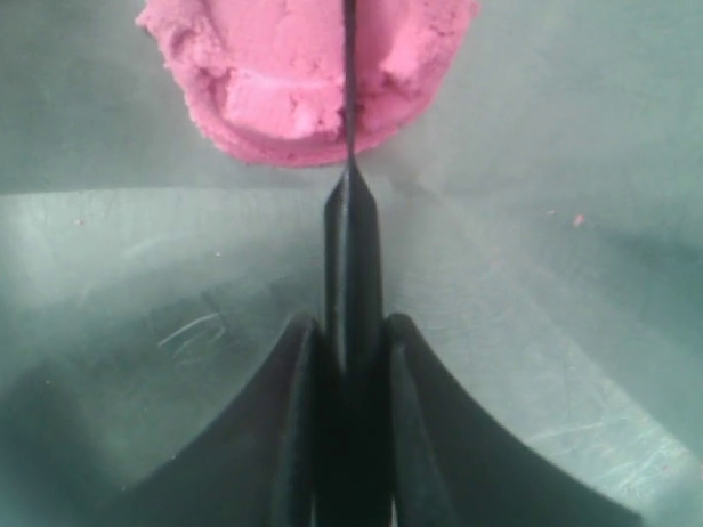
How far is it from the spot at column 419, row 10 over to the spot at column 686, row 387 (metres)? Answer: 0.119
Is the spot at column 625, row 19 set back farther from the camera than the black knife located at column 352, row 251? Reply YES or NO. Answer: YES
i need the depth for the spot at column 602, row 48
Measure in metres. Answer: 0.135
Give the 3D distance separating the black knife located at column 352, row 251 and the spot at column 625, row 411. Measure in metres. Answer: 0.090
